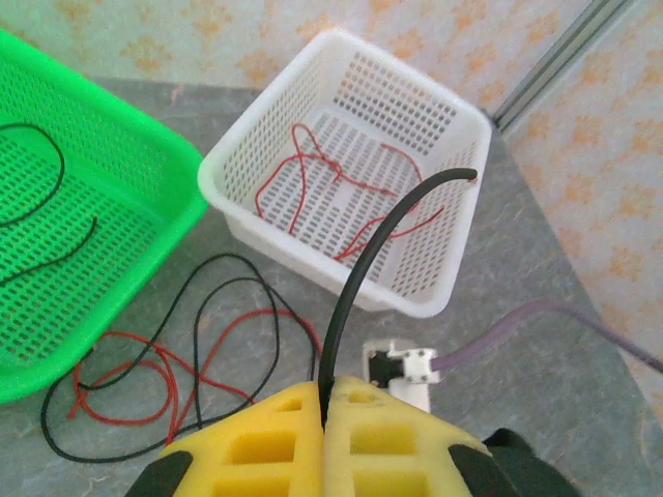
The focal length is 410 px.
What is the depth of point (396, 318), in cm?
48.3
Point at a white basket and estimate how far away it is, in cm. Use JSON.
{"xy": [435, 300], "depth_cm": 38.2}
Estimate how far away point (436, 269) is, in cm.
42.4
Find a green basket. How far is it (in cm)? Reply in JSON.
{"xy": [155, 224], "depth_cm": 43.5}
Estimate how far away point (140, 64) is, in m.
0.517
